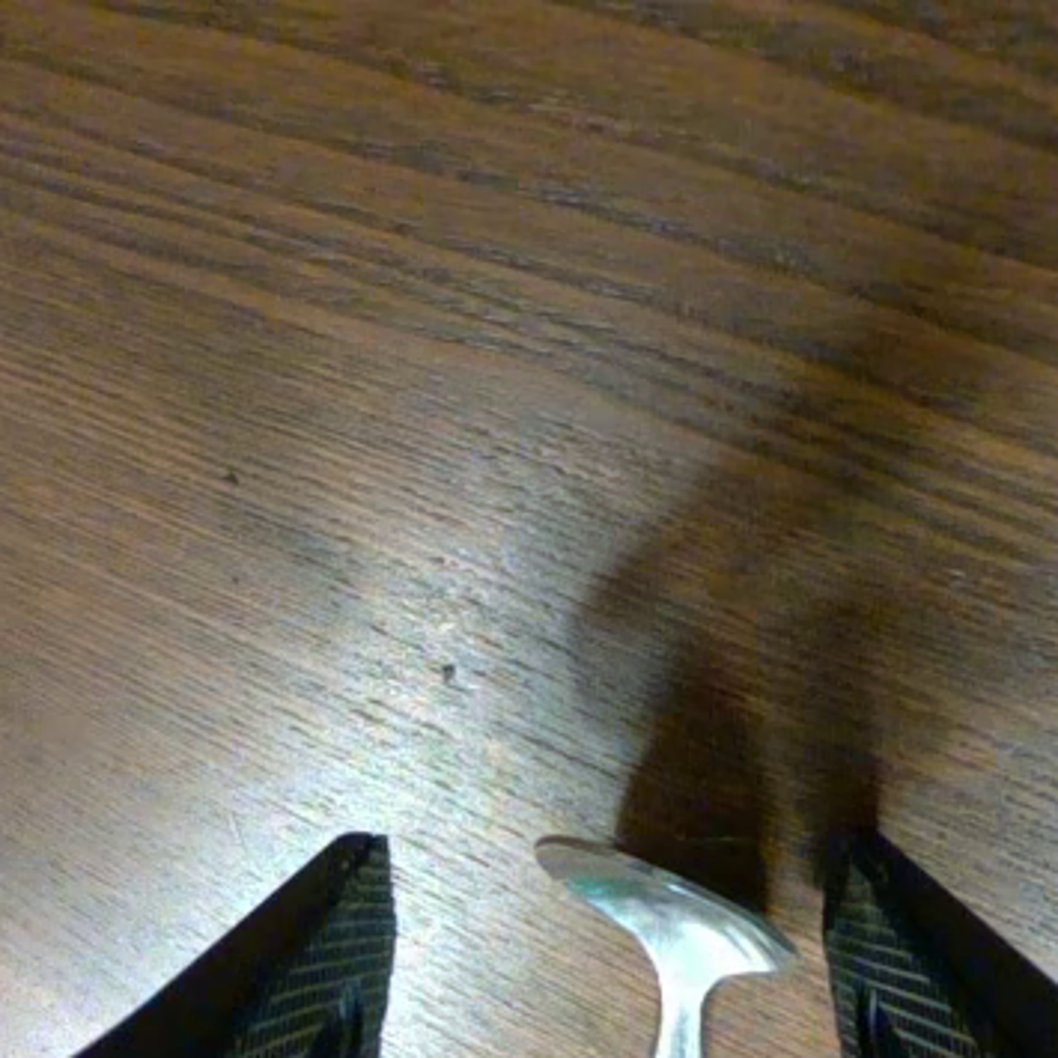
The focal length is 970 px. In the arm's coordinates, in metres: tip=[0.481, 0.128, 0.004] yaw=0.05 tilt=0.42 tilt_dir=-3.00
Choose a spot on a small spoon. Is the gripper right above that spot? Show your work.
Small spoon: pixel (710, 940)
Going straight down, the gripper lands at: (656, 796)
Offset right in the image ≈ 0.008 m
Offset up in the image ≈ -0.015 m
Image right, in the arm's axes = (cos(yaw), sin(yaw)) = (cos(0.05), sin(0.05)) = (0.999, 0.050)
Image up, in the arm's axes = (-sin(yaw), cos(yaw)) = (-0.050, 0.999)
Move = offset right * image right + offset up * image up = 0.008 * (0.999, 0.050) + (-0.015) * (-0.050, 0.999) = (0.009, -0.015) m
New position = tip + move = (0.481, 0.128) + (0.009, -0.015) = (0.490, 0.113) m
Length of the move = sqrt(0.009^2 + (-0.015)^2) = 0.017 m
Lined up (within 0.02 m)? 0.017 < 0.02, so yes
